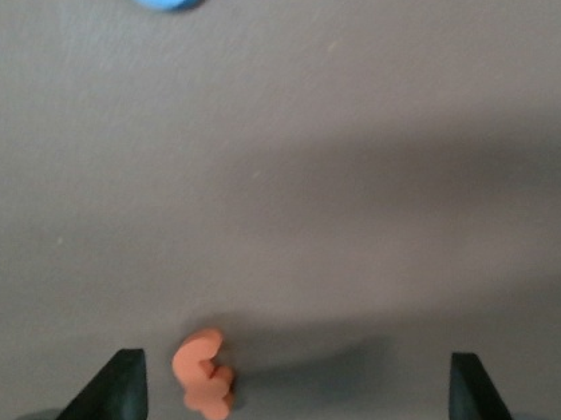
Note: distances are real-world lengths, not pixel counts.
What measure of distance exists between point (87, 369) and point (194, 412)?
41 mm

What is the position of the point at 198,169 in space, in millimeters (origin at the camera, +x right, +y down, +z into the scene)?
(-27, -14, 175)

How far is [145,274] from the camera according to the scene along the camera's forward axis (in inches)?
7.32

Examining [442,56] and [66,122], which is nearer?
[442,56]

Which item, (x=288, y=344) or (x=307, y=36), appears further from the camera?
(x=288, y=344)

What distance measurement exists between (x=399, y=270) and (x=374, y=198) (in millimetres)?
26

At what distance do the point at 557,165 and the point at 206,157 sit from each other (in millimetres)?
114

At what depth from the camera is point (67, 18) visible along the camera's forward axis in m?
0.169

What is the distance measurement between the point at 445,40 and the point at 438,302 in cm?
8.7

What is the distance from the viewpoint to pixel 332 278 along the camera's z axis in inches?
6.96

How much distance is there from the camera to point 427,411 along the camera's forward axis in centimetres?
18.3

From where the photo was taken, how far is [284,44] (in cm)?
16.1

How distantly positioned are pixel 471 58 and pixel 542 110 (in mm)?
28

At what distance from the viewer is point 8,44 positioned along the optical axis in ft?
0.571

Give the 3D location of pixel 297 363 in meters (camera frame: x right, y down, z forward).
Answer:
(0.007, 0.054, 0.186)

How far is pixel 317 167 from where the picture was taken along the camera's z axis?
0.554ft

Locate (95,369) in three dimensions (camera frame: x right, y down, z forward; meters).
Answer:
(-0.066, 0.057, 0.197)

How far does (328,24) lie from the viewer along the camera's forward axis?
15.8 cm

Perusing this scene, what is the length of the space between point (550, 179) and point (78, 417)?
0.147 m

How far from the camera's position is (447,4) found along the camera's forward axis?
15.1cm
